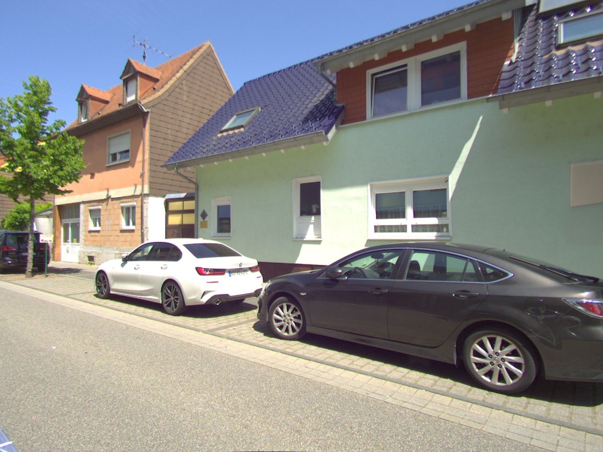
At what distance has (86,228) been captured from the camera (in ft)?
61.5

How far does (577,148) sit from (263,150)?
7.16 metres

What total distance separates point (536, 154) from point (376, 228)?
373 cm

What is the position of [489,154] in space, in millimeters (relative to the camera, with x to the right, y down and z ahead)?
(3993, -1475, 8360)

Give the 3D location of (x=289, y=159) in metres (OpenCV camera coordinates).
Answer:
(-0.38, -1.97, 11.38)

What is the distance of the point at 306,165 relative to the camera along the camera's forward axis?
11037 mm

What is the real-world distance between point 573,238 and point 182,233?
1314 centimetres

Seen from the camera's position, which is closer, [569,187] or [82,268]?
[569,187]

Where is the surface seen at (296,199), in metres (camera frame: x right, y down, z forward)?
(-0.18, -0.77, 11.32)

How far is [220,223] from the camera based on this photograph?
44.0 feet

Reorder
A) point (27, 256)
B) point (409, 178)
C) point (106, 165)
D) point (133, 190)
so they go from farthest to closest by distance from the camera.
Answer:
point (106, 165) > point (133, 190) > point (27, 256) > point (409, 178)

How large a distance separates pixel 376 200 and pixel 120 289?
21.6ft

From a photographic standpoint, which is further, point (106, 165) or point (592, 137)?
point (106, 165)

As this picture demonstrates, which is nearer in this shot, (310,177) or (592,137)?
(592,137)

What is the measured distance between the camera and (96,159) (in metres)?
18.4

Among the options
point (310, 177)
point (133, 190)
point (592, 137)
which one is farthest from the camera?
point (133, 190)

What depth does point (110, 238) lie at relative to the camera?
17.3 m

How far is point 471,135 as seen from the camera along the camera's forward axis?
28.1 ft

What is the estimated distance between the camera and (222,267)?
680 cm

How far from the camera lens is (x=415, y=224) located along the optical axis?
30.6 feet

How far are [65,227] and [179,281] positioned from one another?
18756 mm

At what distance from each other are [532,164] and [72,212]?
21.5 m

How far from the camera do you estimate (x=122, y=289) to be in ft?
26.4
